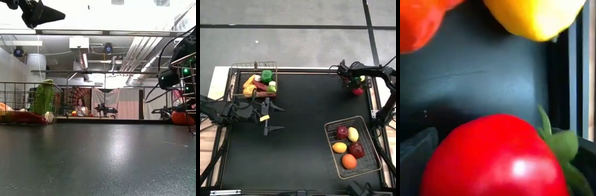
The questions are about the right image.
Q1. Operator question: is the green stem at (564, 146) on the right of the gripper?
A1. yes

